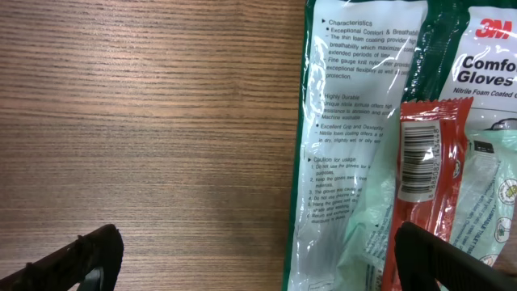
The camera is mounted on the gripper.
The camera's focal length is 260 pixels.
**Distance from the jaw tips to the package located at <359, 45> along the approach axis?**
6.2cm

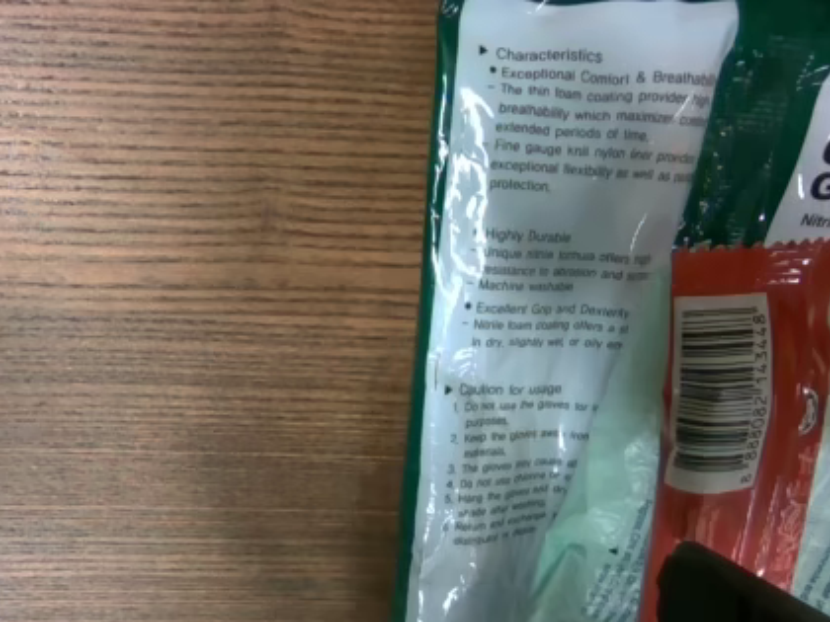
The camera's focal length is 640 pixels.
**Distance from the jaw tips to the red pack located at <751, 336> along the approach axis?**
1.9cm

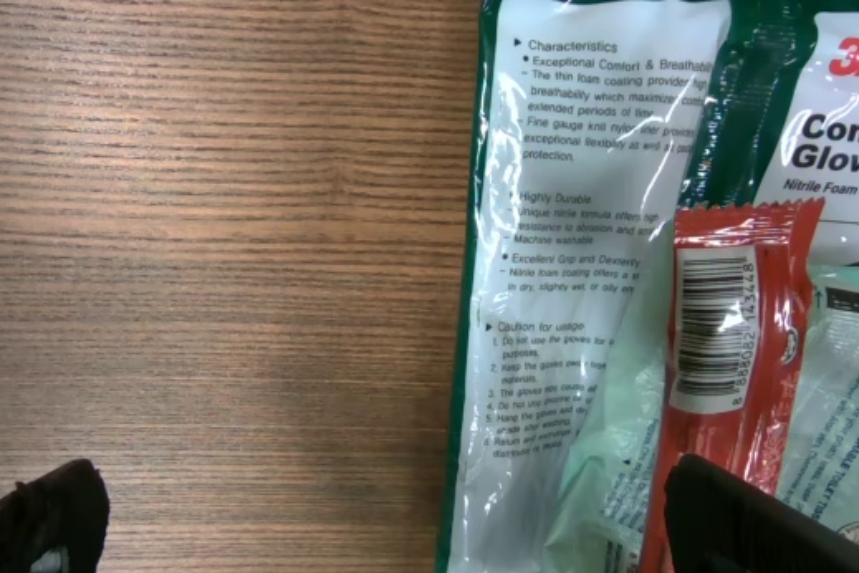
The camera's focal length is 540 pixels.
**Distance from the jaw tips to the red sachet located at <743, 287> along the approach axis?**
1.7cm

